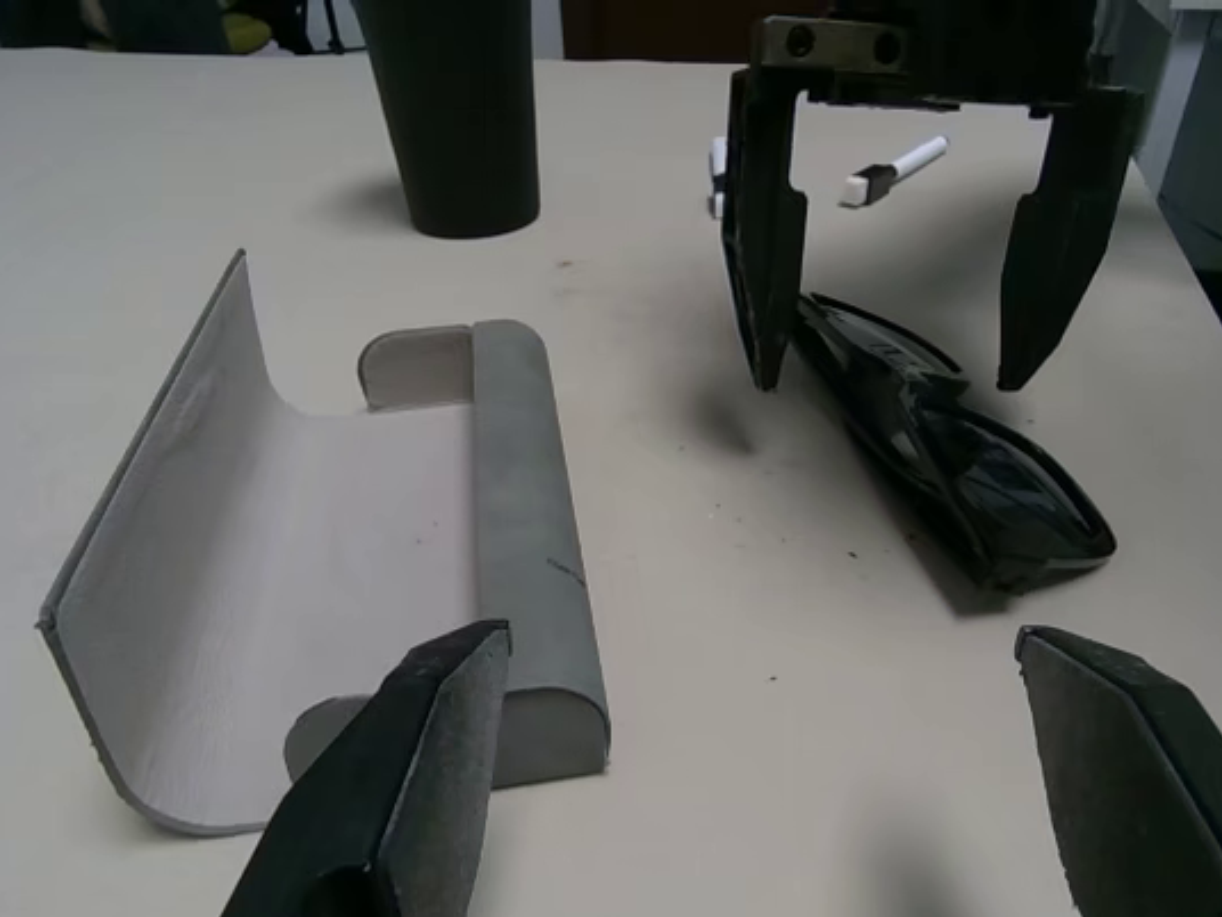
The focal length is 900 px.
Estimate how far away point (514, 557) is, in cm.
18.2
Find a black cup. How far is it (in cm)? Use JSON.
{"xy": [452, 58], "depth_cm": 35.0}
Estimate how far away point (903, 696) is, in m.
0.183
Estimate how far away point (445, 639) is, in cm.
11.4
